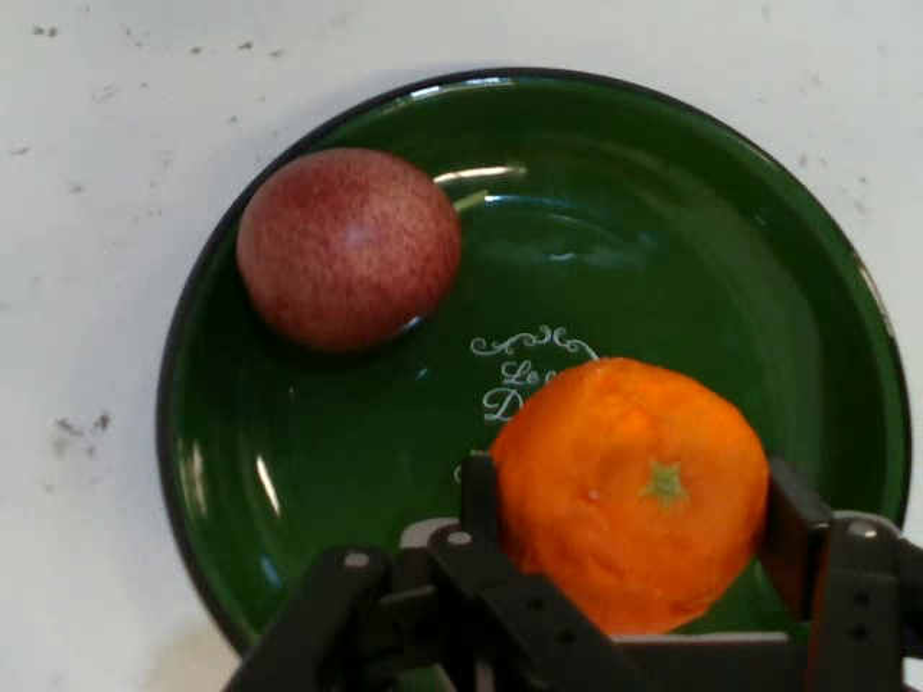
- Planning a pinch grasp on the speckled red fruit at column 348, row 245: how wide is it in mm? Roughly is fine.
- 66 mm
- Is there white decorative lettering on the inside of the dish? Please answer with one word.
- Yes
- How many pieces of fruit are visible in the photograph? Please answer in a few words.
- Two pieces of fruit
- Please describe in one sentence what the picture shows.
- A black gripper holds an orange tangerine over a green dish with a dark rim, which also contains a speckled red fruit and rests on a white surface with dark marks.
